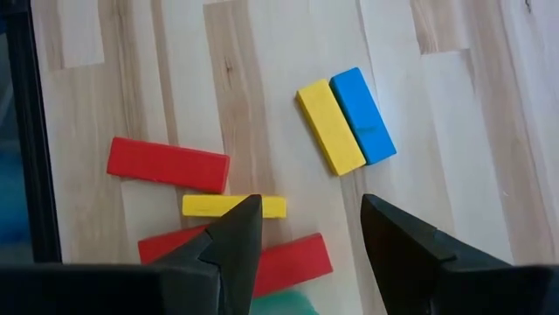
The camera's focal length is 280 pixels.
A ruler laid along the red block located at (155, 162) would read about four inches.
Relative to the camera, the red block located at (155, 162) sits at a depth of eight inches.
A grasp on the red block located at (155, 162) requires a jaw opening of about one inch.
